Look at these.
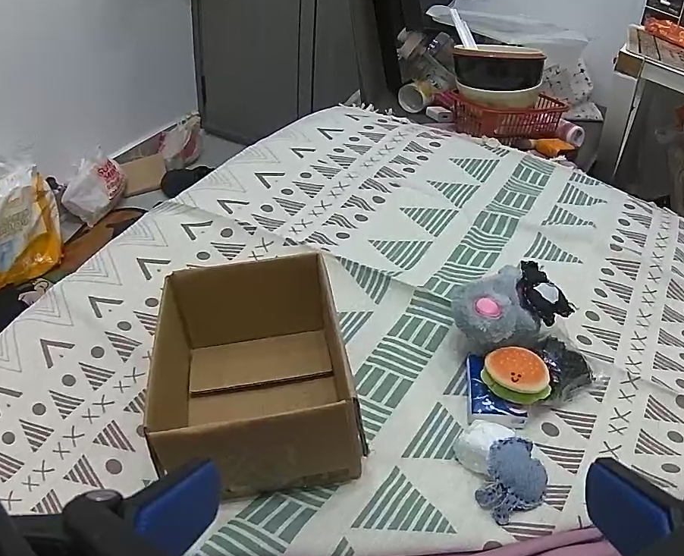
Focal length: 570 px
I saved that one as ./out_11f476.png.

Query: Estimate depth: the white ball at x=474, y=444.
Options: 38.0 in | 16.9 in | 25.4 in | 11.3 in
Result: 16.9 in
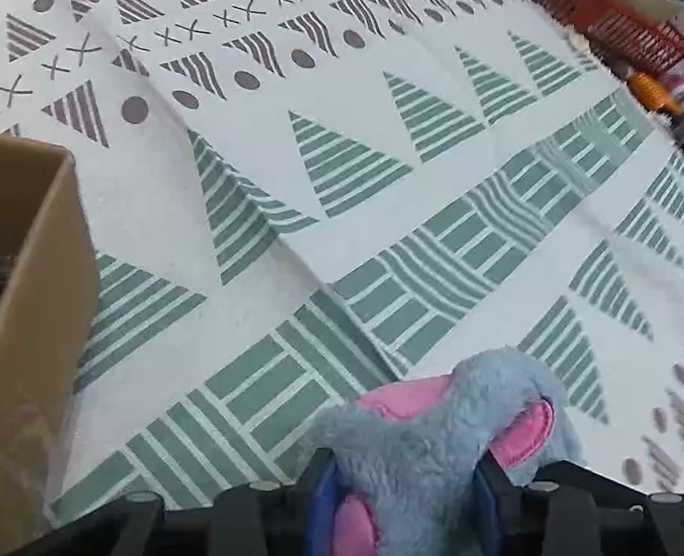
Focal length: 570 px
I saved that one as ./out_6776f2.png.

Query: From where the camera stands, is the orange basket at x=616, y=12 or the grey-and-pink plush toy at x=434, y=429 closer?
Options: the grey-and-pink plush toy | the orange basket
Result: the grey-and-pink plush toy
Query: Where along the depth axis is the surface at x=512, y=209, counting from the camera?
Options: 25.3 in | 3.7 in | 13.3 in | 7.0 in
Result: 13.3 in
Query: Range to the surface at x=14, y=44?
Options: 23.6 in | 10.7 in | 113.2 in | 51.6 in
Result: 10.7 in
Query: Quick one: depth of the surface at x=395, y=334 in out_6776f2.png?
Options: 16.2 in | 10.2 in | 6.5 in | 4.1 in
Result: 10.2 in
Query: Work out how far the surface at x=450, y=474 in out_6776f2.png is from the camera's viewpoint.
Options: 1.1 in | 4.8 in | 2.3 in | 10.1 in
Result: 4.8 in
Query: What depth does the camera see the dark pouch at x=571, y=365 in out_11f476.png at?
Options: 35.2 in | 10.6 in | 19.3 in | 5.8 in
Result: 19.3 in
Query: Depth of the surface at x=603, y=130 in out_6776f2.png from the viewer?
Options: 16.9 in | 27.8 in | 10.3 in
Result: 16.9 in
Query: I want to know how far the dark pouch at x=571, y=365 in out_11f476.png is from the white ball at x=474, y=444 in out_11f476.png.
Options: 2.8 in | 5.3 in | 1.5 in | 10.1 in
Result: 5.3 in
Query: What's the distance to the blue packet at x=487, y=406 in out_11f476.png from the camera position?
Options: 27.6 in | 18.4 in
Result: 18.4 in
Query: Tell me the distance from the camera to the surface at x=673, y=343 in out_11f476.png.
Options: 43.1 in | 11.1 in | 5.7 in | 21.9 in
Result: 21.9 in
